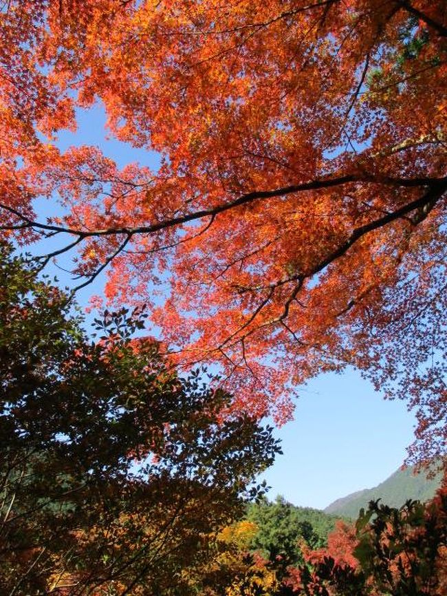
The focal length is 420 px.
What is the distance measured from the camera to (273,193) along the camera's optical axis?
6738 millimetres

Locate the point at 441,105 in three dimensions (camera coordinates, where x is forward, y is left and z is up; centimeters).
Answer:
(739, -387, 341)

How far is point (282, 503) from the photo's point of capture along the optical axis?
48938mm

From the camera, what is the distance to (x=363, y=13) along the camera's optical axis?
21.6 feet

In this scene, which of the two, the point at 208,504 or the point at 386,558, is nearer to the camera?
the point at 386,558

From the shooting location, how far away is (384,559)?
3.14m

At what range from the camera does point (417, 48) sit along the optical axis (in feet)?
37.2

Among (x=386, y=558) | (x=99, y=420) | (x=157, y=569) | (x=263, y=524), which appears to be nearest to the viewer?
(x=386, y=558)

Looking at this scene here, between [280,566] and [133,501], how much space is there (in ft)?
5.39

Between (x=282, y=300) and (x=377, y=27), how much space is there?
16.2 feet

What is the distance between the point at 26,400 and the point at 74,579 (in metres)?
3.30

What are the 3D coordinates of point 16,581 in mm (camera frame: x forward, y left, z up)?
(5016, 2497, -3416)

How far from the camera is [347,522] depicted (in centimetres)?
5066

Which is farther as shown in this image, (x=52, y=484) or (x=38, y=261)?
(x=38, y=261)

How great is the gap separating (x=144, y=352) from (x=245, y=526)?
64.1 feet

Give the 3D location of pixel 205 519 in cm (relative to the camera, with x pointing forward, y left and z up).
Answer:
(481, 21, -256)

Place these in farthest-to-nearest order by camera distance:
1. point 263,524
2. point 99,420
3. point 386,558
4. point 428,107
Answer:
1. point 263,524
2. point 428,107
3. point 99,420
4. point 386,558

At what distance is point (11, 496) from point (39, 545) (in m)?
0.88

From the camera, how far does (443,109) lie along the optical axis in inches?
293

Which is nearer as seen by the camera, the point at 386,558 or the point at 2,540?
the point at 386,558

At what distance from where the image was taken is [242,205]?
278 inches

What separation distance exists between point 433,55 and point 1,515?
10.5 m

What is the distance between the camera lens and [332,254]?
7.49m
